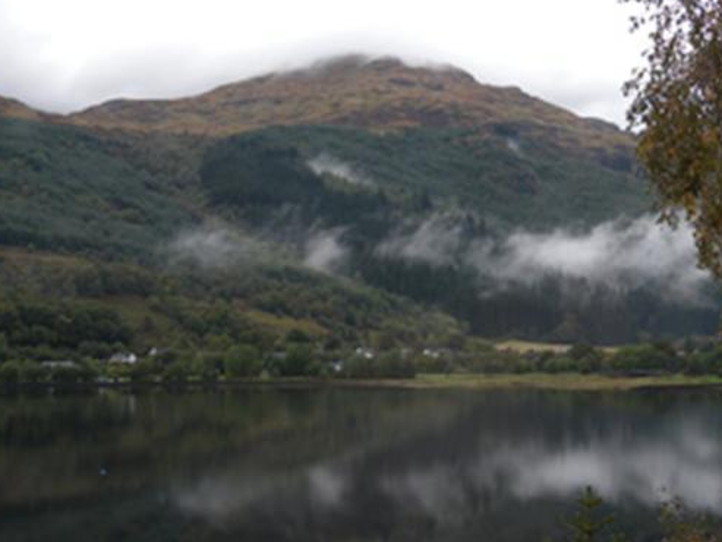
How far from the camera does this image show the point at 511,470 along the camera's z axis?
6965cm

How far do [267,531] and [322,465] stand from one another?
21.2 meters

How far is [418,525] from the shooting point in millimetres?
53976

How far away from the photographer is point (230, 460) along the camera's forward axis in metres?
74.2

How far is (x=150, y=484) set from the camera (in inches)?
2507

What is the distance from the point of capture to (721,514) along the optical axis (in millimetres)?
51925

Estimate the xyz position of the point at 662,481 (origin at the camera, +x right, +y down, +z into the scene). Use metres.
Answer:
(17.55, 12.28, 65.66)

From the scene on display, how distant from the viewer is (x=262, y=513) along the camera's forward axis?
56423 millimetres

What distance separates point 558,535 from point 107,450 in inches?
1517

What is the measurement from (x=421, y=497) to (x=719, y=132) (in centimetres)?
5686

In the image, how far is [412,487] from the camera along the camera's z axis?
2553 inches

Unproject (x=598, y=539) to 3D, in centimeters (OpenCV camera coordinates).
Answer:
(1040, 1183, 4931)

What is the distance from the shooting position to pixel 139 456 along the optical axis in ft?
245

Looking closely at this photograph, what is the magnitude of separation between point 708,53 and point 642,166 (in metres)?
0.96

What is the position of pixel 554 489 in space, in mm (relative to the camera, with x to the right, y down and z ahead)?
(10615, 12092, 61769)

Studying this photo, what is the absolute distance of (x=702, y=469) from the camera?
68630mm

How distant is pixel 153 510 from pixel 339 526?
980cm
